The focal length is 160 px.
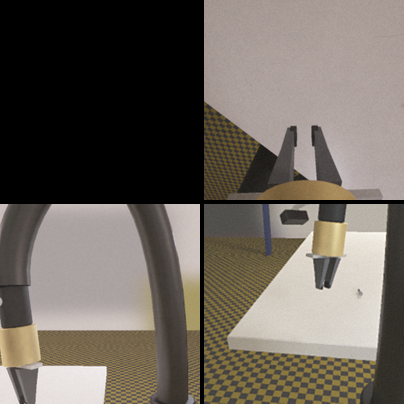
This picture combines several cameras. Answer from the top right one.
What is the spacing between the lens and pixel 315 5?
0.149 m

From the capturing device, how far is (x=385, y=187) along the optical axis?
0.920 ft

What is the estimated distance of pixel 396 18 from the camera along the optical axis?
0.145 meters

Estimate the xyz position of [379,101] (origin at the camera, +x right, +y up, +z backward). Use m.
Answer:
(0.093, -0.002, -0.192)

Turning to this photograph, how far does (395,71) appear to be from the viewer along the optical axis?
0.558ft

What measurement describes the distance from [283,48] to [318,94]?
6.9 centimetres

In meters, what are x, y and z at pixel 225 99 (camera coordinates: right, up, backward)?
(-0.108, 0.001, -0.222)

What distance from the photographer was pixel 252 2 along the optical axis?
0.155 meters

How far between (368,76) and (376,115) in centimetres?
5.7

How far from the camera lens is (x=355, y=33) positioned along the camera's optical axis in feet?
0.512

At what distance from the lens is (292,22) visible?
159 millimetres

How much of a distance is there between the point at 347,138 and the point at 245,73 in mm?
165

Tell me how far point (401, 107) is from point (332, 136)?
9.9cm

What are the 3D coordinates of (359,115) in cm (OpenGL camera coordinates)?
(7.3, -2.0, -20.7)

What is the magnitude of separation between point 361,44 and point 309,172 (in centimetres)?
23.0

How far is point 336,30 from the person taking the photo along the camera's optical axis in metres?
0.157

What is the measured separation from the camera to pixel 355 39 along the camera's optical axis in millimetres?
159
